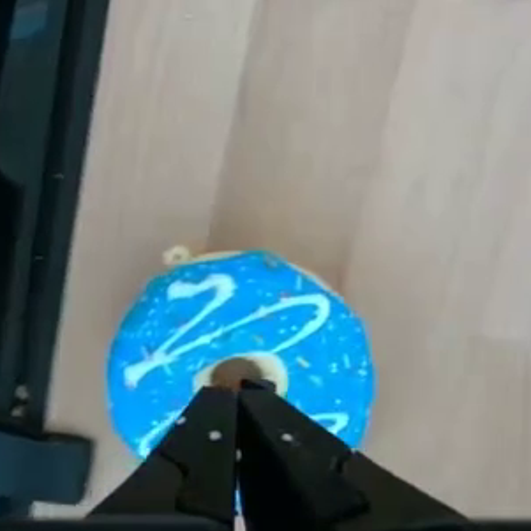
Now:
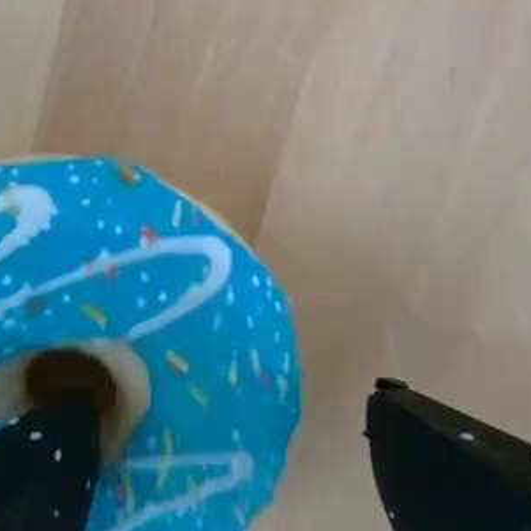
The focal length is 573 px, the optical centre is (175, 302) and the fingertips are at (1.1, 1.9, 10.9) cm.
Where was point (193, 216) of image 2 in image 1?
[308, 283]
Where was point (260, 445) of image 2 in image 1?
[353, 407]
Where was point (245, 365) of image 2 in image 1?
[341, 363]
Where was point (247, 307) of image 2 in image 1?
[340, 331]
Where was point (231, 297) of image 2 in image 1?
[331, 326]
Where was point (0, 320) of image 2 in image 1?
[208, 344]
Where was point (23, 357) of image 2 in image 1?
[216, 363]
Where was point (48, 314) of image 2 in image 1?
[232, 340]
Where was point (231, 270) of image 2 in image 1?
[330, 311]
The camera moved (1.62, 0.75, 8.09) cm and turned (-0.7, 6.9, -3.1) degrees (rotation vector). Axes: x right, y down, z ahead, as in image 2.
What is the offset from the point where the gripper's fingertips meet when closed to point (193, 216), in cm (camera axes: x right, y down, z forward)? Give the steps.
Match in image 1: (308, 283)
Lens distortion: small
With the camera's turn undone = (308, 283) rotated by (0.7, -6.9, 3.1) degrees = (238, 282)
Shift in y = 282 - 216 = 66 px
Pixels from centre = 282 - 302 = -20 px
Depth = (focal length · move down - pixels from centre · move ahead) / shift = (573 · 0.75 - (-20) · 8.09) / 66 = (429.75 - (-161.8)) / 66 = 591.55 / 66 = 9.0 cm
Right of the camera = (x - centre x) · depth / focal length = (193 - 175) · 9.0 / 573 = 0.3 cm
Down from the camera = (y - centre y) · depth / focal length = (216 - 302) · 9.0 / 573 = -1.4 cm
From the fingertips = (right, down, depth) - fingertips = (0.3, -1.4, 9.0) - (1.1, 1.9, 10.9) = (-0.8, -3.3, -1.9) cm
Is that point where the fingertips would close? no
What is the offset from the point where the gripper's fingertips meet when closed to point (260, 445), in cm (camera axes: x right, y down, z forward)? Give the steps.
Match in image 1: (353, 407)
Lens distortion: small
With the camera's turn undone = (353, 407) rotated by (0.7, -6.9, 3.1) degrees = (274, 404)
Shift in y = 404 - 445 = -41 px
Pixels from centre = 404 - 302 = 102 px
Depth = (focal length · move down - pixels from centre · move ahead) / shift = (573 · 0.75 - 102 · 8.09) / (-41) = (429.75 - 825.18) / (-41) = -395.43 / (-41) = 9.6 cm
Right of the camera = (x - centre x) · depth / focal length = (260 - 175) · 9.6 / 573 = 1.4 cm
Down from the camera = (y - centre y) · depth / focal length = (445 - 302) · 9.6 / 573 = 2.4 cm
From the fingertips = (right, down, depth) - fingertips = (1.4, 2.4, 9.6) - (1.1, 1.9, 10.9) = (0.3, 0.5, -1.3) cm
Is that point where the fingertips would close? yes
